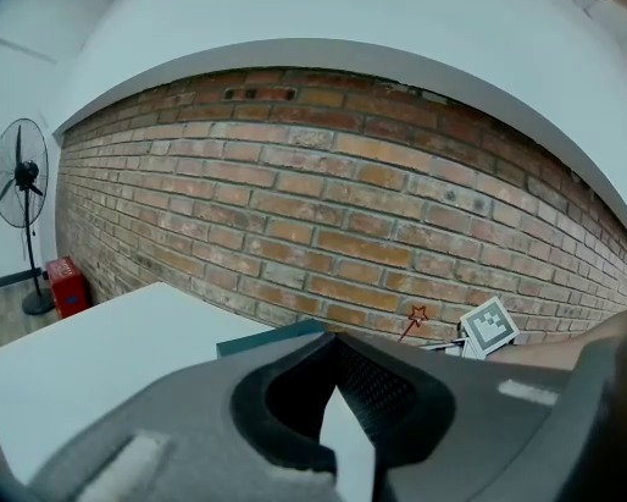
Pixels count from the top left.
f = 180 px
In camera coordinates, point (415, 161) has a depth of 0.366 m.
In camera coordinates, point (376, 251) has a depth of 0.418 m.
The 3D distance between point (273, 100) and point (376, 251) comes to 0.473 m.
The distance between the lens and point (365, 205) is 0.406 m.
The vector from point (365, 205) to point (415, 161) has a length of 0.162 m.
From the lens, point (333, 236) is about 0.432 m away.
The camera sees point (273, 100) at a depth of 0.402 m.
